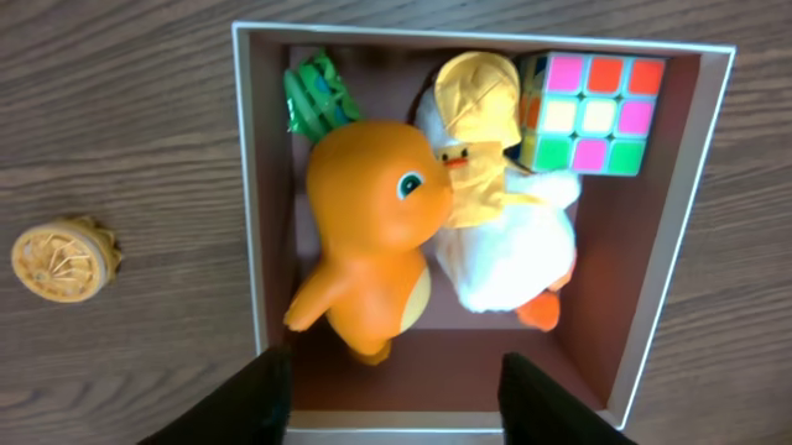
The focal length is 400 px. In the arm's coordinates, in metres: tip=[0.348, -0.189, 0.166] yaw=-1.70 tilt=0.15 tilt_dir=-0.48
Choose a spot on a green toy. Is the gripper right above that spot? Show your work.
Green toy: pixel (323, 106)
Going straight down, the gripper lands at: (386, 245)
Offset right in the picture ≈ -0.029 m
Offset up in the picture ≈ 0.054 m
Picture right, in the arm's axes = (cos(yaw), sin(yaw)) = (cos(-1.70), sin(-1.70)) = (-0.129, -0.992)
Picture up, in the arm's axes = (-sin(yaw), cos(yaw)) = (0.992, -0.129)
Move = offset right · picture right + offset up · picture up = -0.029 · (-0.129, -0.992) + 0.054 · (0.992, -0.129) = (0.057, 0.022) m
Target = tip + move = (0.348, -0.189) + (0.057, 0.022) = (0.405, -0.167) m
Length of the move = √(0.057² + 0.022²) = 0.061 m
Lined up (within 0.02 m)? 0.061 ≥ 0.02, so no
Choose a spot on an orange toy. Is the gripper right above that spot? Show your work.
Orange toy: pixel (378, 177)
Going straight down, the gripper lands at: (386, 245)
Offset right in the picture ≈ -0.004 m
Offset up in the picture ≈ 0.029 m
Picture right, in the arm's axes = (cos(yaw), sin(yaw)) = (cos(-1.70), sin(-1.70)) = (-0.129, -0.992)
Picture up, in the arm's axes = (-sin(yaw), cos(yaw)) = (0.992, -0.129)
Move = offset right · picture right + offset up · picture up = -0.004 · (-0.129, -0.992) + 0.029 · (0.992, -0.129) = (0.029, 0.000) m
Target = tip + move = (0.348, -0.189) + (0.029, 0.000) = (0.377, -0.189) m
Length of the move = √(0.029² + 0.000²) = 0.029 m
Lined up (within 0.02 m)? 0.029 ≥ 0.02, so no
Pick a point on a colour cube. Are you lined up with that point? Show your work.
Colour cube: pixel (589, 92)
Going straight down, the gripper lands at: (386, 245)
Offset right in the picture ≈ 0.096 m
Offset up in the picture ≈ 0.062 m
Picture right, in the arm's axes = (cos(yaw), sin(yaw)) = (cos(-1.70), sin(-1.70)) = (-0.129, -0.992)
Picture up, in the arm's axes = (-sin(yaw), cos(yaw)) = (0.992, -0.129)
Move = offset right · picture right + offset up · picture up = 0.096 · (-0.129, -0.992) + 0.062 · (0.992, -0.129) = (0.049, -0.103) m
Target = tip + move = (0.348, -0.189) + (0.049, -0.103) = (0.397, -0.292) m
Length of the move = √(0.049² + (-0.103)²) = 0.114 m
Lined up (within 0.02 m)? 0.114 ≥ 0.02, so no
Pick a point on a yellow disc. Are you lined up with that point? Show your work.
Yellow disc: pixel (64, 257)
Going straight down, the gripper lands at: (386, 245)
Offset right in the picture ≈ -0.193 m
Offset up in the picture ≈ -0.035 m
Picture right, in the arm's axes = (cos(yaw), sin(yaw)) = (cos(-1.70), sin(-1.70)) = (-0.129, -0.992)
Picture up, in the arm's axes = (-sin(yaw), cos(yaw)) = (0.992, -0.129)
Move = offset right · picture right + offset up · picture up = -0.193 · (-0.129, -0.992) + (-0.035) · (0.992, -0.129) = (-0.010, 0.196) m
Target = tip + move = (0.348, -0.189) + (-0.010, 0.196) = (0.338, 0.007) m
Length of the move = √((-0.010)² + 0.196²) = 0.196 m
Lined up (within 0.02 m)? 0.196 ≥ 0.02, so no
